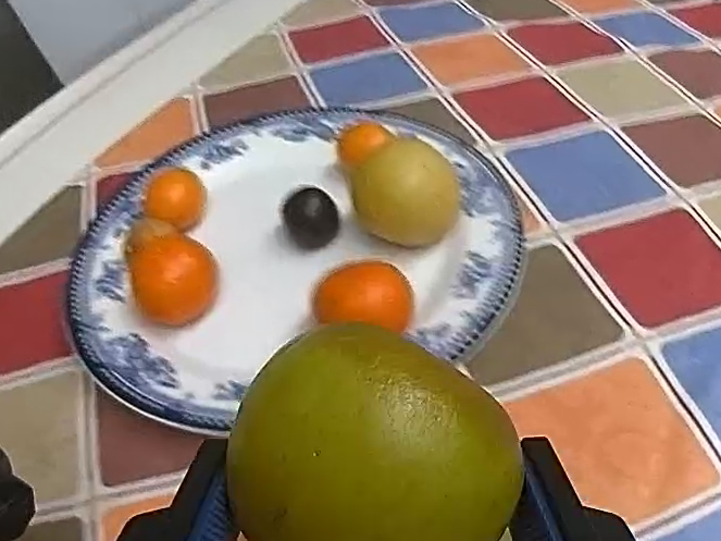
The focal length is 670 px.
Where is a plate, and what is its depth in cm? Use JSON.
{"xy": [186, 377], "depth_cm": 26.1}
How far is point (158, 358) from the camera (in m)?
0.271
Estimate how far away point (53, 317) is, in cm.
30.7
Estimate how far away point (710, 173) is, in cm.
33.8
